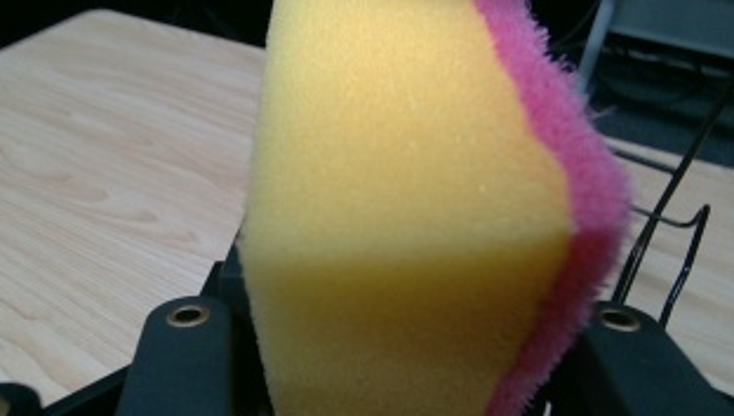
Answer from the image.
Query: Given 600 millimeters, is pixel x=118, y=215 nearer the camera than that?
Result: Yes
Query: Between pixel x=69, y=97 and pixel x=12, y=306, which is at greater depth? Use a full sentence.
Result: Of pixel x=69, y=97 and pixel x=12, y=306, the camera is farther from pixel x=69, y=97.
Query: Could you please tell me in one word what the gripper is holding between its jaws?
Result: Sponge
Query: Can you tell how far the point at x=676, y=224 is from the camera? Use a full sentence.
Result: The range from the camera to the point at x=676, y=224 is 326 millimeters.
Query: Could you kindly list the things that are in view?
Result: A yellow and pink sponge, black gripper jaws, a light wood-grain table and a black wire object are in view.
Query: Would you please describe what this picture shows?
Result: A close-up view shows a yellow sponge with a pink scouring side between the black jaws of a gripper, above a light wood-grain table.
